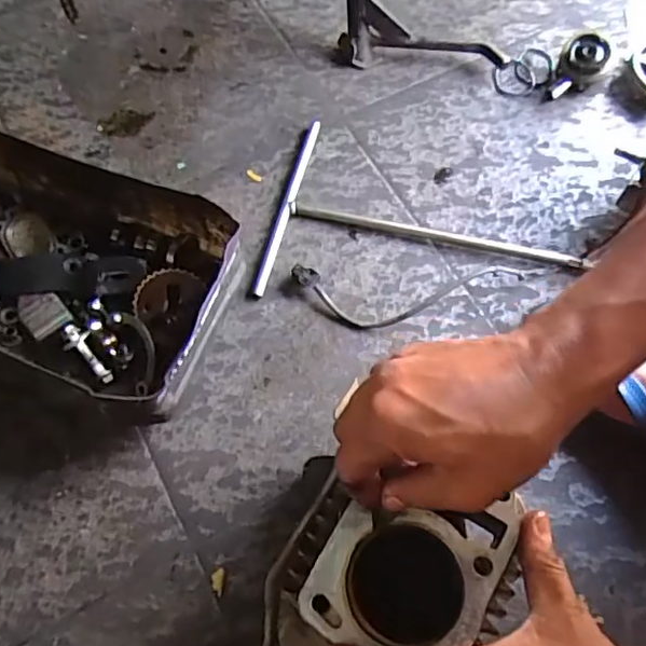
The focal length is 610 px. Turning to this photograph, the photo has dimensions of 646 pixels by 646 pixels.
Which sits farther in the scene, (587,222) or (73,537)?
(587,222)

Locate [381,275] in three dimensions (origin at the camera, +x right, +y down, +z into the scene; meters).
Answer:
(0.051, -0.042, 0.539)

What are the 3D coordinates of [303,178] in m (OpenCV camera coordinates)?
(-0.018, -0.137, 0.578)

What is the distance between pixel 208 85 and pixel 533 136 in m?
0.330

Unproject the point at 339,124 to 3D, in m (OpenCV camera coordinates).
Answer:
(0.016, -0.197, 0.605)

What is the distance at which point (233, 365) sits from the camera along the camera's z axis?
1.650 feet

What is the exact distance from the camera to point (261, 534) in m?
0.448

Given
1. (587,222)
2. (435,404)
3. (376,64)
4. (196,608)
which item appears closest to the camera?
(435,404)

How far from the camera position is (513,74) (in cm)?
63.4

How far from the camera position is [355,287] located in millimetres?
533

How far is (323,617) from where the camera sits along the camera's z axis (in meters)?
0.328

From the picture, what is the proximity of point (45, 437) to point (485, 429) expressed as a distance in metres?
0.353

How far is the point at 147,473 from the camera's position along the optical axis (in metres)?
0.465

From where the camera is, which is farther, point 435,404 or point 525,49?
point 525,49

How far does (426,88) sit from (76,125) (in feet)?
1.156

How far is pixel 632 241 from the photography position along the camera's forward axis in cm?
28.1

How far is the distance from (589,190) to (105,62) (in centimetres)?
50.5

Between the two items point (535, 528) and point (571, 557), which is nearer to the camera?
point (535, 528)

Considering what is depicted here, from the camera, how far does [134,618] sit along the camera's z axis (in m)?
0.424

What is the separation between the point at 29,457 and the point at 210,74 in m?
0.410

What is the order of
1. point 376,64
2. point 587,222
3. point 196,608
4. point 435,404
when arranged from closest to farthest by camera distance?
point 435,404 < point 196,608 < point 587,222 < point 376,64

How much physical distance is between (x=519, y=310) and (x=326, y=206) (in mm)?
198

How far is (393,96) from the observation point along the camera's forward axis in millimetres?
621
